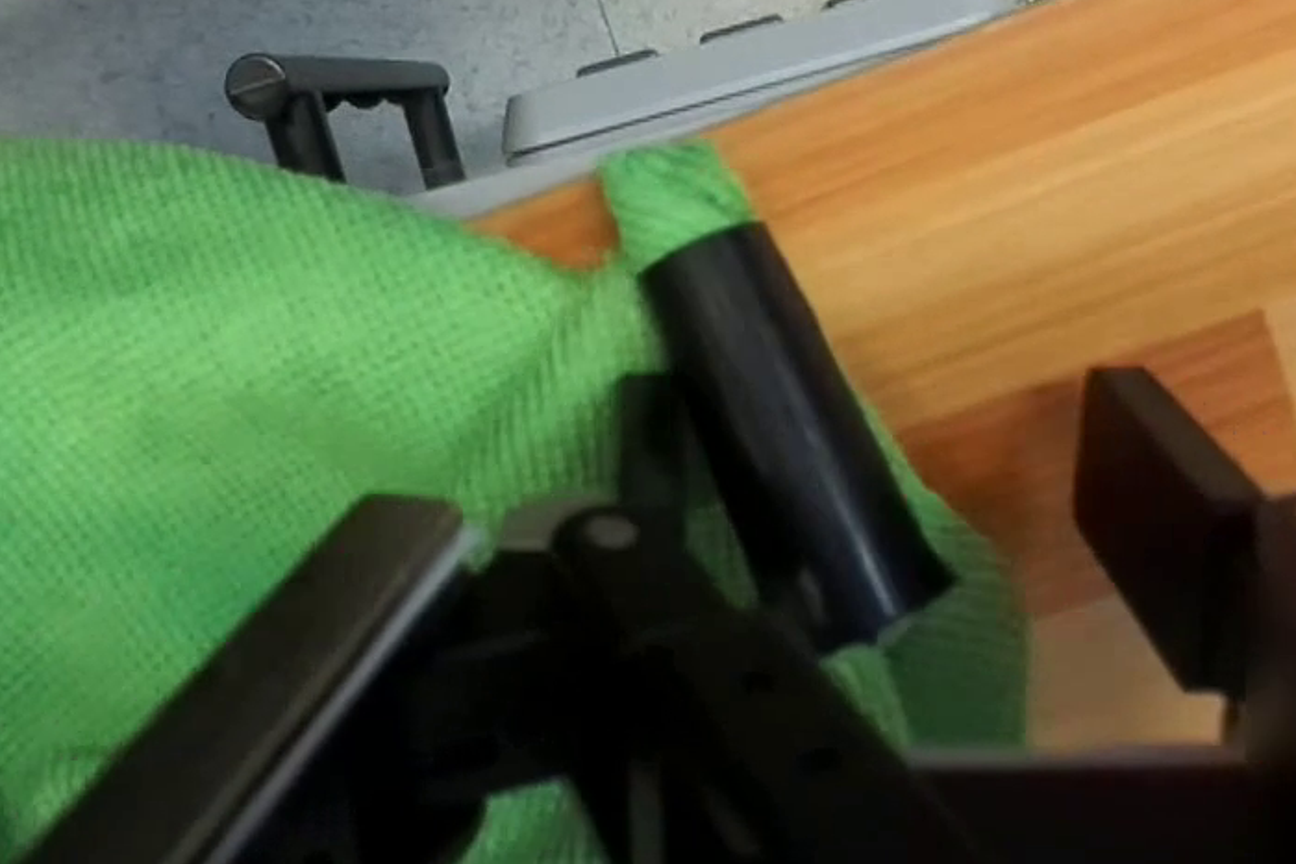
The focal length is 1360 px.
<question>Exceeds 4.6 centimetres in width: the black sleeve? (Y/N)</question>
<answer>N.</answer>
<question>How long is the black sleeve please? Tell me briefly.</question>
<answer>Around 5.4 centimetres long.</answer>
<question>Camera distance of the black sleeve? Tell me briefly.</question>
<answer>I'd estimate 16.8 centimetres.</answer>
